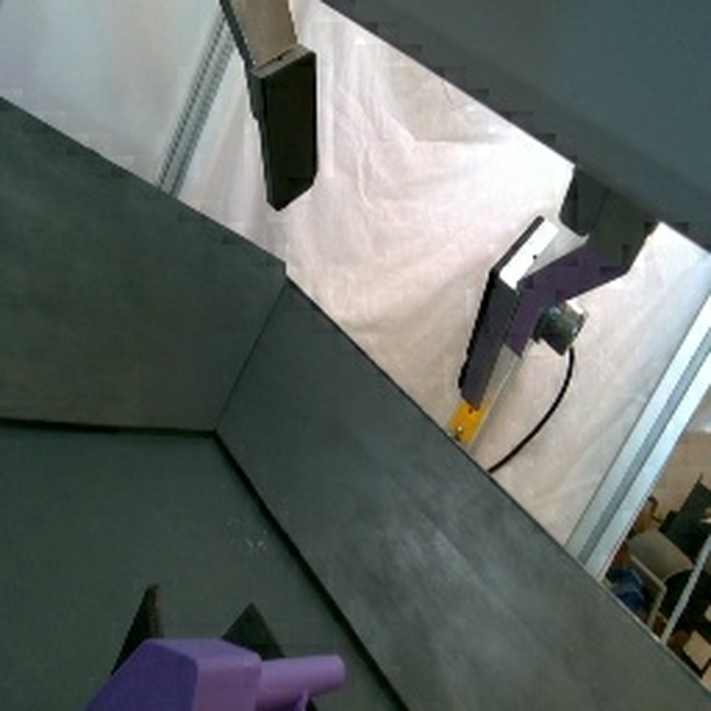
camera proximity pixel <187, 498> vs pixel <495, 345>	pixel <495, 345>
sensor-to-pixel <676, 254> distance (centimeters)	50.2
viewer distance to pixel <404, 612> (centimeters)	41.0
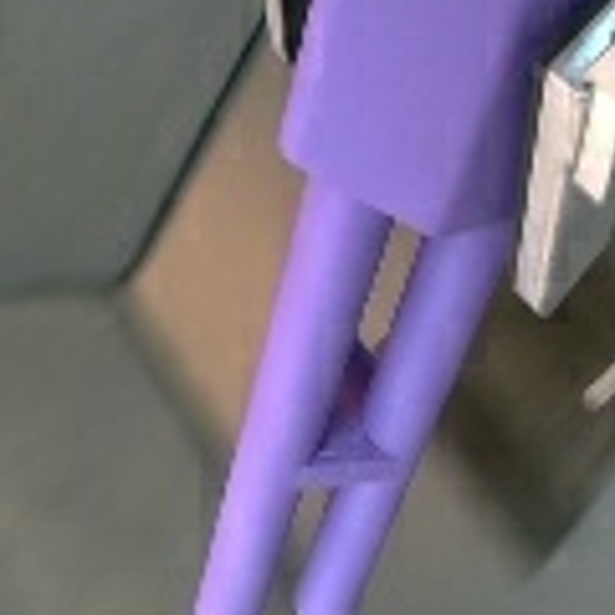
camera proximity pixel <222, 192> vs pixel <392, 58>	pixel <392, 58>
sensor-to-pixel <48, 238> distance (centimeters)	54.2
viewer distance to pixel <74, 376> (centimeters)	53.6
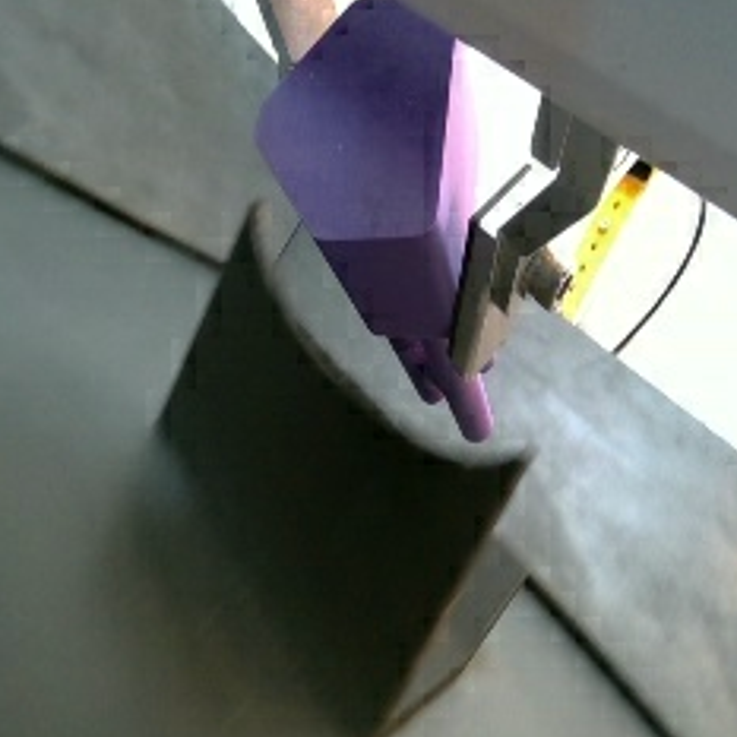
camera proximity pixel <444, 646> vs pixel <422, 166>	pixel <422, 166>
sensor-to-pixel <517, 340> distance (centimeters)	44.8
viewer distance to pixel <86, 273> (centimeters)	25.2
